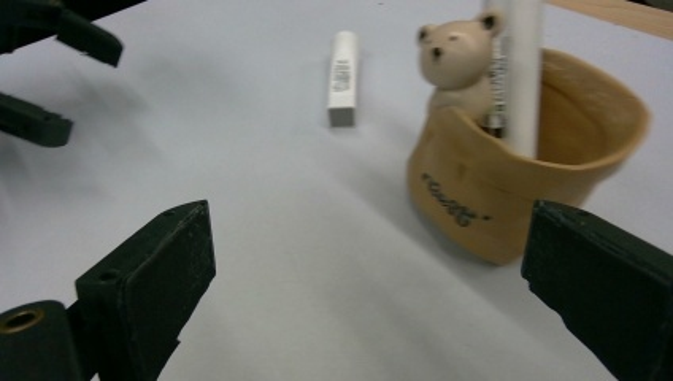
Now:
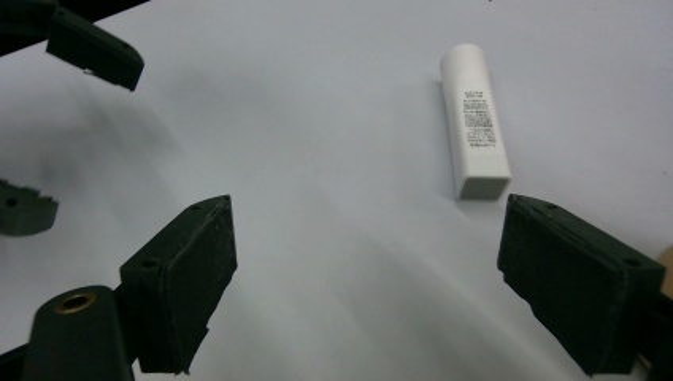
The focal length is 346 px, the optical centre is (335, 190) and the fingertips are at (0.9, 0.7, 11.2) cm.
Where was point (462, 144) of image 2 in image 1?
[329, 90]
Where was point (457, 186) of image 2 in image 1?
[327, 117]
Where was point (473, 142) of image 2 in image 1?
[336, 88]
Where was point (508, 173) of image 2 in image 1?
[353, 105]
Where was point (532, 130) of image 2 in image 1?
[388, 86]
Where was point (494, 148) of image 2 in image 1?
[348, 92]
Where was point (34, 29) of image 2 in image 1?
[47, 23]
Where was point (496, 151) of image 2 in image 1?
[348, 93]
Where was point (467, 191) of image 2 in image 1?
[332, 119]
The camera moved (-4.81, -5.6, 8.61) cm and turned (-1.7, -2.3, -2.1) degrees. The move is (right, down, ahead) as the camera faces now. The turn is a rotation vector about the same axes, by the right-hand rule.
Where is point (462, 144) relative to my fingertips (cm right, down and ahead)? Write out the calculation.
In image 1: (329, 90)
Lens distortion: small
Corrected for the turn = (329, 90) rotated by (1.7, 2.3, 2.1) degrees = (347, 79)
Shift in x = 347 - 462 = -115 px
Pixels from centre = 347 - 335 = 12 px
Depth = (focal length × move right - pixels from centre × move ahead) / shift = (346 × (-4.81) - 12 × 8.61) / (-115) = (-1664.26 - 103.32) / (-115) = -1767.58 / (-115) = 15.4 cm
Right of the camera = (x - centre x) × depth / focal length = (462 - 335) × 15.4 / 346 = 5.7 cm
Down from the camera = (y - centre y) × depth / focal length = (144 - 190) × 15.4 / 346 = -2.0 cm
From the fingertips = (right, down, depth) - fingertips = (5.7, -2.0, 15.4) - (0.9, 0.7, 11.2) = (4.8, -2.7, 4.2) cm
Is that point where the fingertips would close? no
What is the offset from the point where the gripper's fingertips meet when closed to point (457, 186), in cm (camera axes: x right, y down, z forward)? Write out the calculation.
In image 1: (327, 117)
Lens distortion: small
Corrected for the turn = (327, 117) rotated by (1.7, 2.3, 2.1) degrees = (344, 106)
Shift in x = 344 - 457 = -113 px
Pixels from centre = 344 - 335 = 9 px
Depth = (focal length × move right - pixels from centre × move ahead) / shift = (346 × (-4.81) - 9 × 8.61) / (-113) = (-1664.26 - 77.49) / (-113) = -1741.75 / (-113) = 15.4 cm
Right of the camera = (x - centre x) × depth / focal length = (457 - 335) × 15.4 / 346 = 5.4 cm
Down from the camera = (y - centre y) × depth / focal length = (186 - 190) × 15.4 / 346 = -0.2 cm
From the fingertips = (right, down, depth) - fingertips = (5.4, -0.2, 15.4) - (0.9, 0.7, 11.2) = (4.5, -0.9, 4.2) cm
Is that point where the fingertips would close? no
